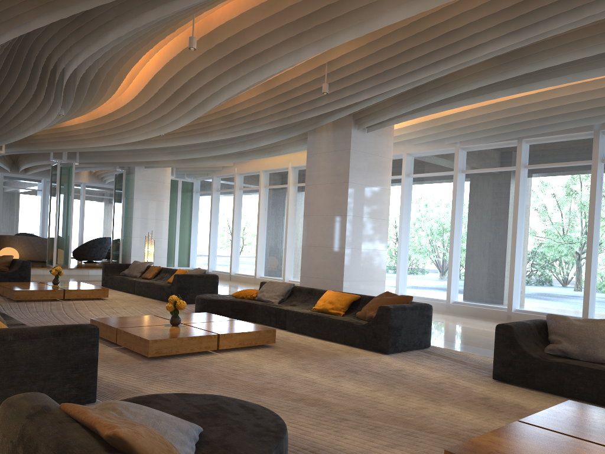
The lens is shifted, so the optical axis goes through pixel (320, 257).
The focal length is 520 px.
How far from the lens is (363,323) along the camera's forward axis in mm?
6649

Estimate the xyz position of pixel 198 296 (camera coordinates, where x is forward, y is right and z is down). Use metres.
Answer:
(8.64, -2.02, 0.65)

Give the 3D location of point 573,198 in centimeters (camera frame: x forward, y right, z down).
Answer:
(948, 459, -106)

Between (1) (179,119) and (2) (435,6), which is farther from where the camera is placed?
(1) (179,119)

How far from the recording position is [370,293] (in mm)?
10497

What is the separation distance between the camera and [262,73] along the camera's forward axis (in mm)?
7206

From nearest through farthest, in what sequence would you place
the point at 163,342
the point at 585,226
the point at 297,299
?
1. the point at 163,342
2. the point at 297,299
3. the point at 585,226

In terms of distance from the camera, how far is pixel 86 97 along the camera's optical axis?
1038cm

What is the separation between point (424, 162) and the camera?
11.9 m

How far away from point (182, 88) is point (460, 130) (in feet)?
17.8

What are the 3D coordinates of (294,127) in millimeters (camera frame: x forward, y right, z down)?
(10642, -531, -2637)

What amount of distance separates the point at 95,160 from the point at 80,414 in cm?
1607

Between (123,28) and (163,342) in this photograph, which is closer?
(163,342)

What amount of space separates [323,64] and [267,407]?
5664mm

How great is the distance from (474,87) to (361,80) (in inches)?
64.1

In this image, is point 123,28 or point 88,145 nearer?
point 123,28

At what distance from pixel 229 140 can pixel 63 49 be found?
5958mm

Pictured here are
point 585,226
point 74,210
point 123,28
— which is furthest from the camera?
point 74,210

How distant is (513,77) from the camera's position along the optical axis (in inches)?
259

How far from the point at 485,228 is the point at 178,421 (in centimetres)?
945

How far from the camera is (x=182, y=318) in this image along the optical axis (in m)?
6.76

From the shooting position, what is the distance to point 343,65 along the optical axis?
745 centimetres

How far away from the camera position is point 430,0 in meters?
4.87
